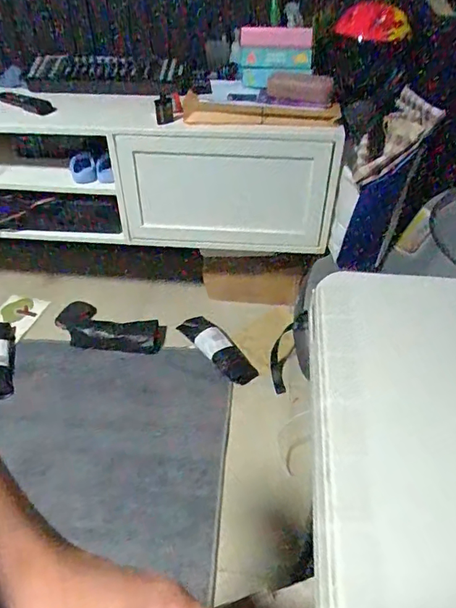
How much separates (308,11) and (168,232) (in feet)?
2.287

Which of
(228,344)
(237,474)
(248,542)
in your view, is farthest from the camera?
(228,344)

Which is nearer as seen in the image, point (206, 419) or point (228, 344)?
point (206, 419)

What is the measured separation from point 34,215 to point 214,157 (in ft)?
1.837

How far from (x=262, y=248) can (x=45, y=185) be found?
0.654 m

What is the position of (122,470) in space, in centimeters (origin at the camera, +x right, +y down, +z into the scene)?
(-27.0, 42.4, 116.2)

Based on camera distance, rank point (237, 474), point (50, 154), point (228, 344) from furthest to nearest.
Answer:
point (228, 344) → point (50, 154) → point (237, 474)

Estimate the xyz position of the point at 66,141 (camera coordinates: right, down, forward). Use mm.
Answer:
(-421, -424, 1188)

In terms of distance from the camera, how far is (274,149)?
114.4cm

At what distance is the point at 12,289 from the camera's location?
5.334 feet

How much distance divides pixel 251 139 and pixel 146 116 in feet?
0.859

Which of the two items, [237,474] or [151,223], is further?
[151,223]

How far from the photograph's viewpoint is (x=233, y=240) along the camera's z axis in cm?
132.4

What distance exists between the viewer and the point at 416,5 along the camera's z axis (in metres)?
1.022

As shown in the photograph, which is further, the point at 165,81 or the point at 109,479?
the point at 165,81

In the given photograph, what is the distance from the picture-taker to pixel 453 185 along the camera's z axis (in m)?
1.154

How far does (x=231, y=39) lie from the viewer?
119.8 cm

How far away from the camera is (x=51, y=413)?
1.262m

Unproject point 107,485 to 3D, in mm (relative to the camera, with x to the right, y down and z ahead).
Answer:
(-298, 451, 1131)

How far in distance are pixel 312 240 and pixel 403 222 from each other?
9.68 inches

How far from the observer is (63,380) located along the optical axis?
1.334 metres

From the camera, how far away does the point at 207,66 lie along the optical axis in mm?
1288

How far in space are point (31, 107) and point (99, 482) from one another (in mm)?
1044
